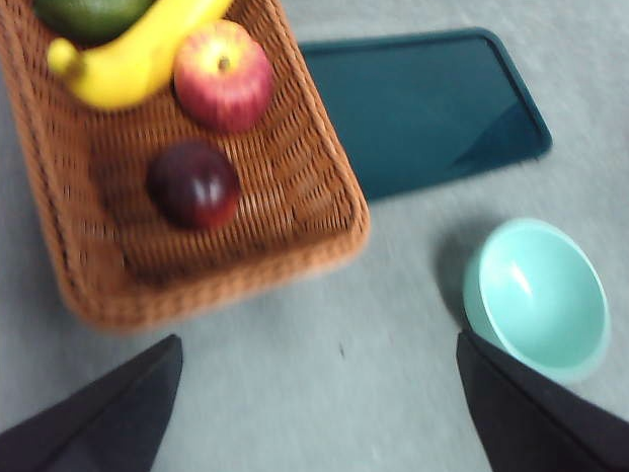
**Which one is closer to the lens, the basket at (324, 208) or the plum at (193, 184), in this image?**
The plum.

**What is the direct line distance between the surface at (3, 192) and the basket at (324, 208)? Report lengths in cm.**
22.0 cm.

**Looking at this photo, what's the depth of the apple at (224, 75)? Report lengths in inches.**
12.4 in.

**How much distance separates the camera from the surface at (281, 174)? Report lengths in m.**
0.370 m.

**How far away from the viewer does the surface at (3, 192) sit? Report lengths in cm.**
31.6 cm.

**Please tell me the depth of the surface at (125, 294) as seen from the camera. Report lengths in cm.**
28.3 cm.

